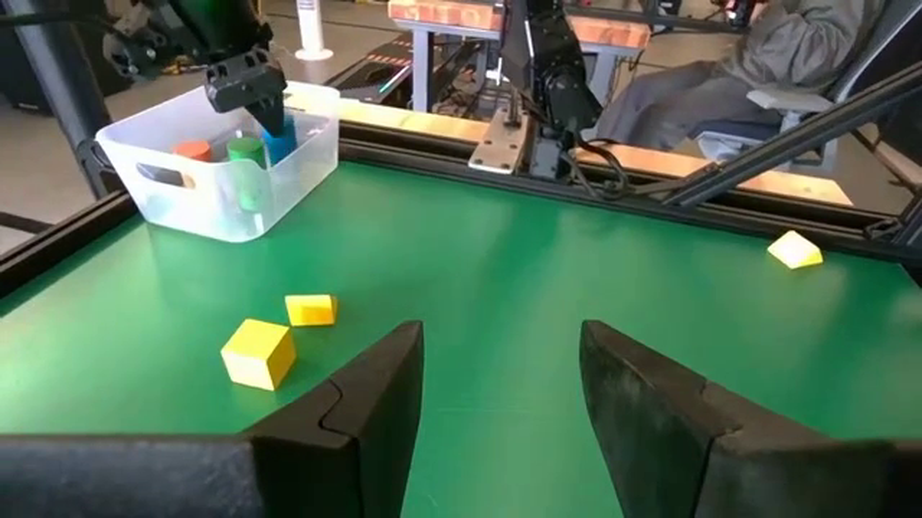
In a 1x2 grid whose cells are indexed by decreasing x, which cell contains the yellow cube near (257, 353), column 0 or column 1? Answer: Column 1
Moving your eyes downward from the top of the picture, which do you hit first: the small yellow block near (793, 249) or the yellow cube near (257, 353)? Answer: The small yellow block
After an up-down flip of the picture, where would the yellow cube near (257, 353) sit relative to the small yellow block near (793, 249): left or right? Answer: Left
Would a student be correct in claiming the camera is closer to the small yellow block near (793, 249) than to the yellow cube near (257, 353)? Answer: No
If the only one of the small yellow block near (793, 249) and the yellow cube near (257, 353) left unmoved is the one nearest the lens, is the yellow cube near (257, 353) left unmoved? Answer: Yes
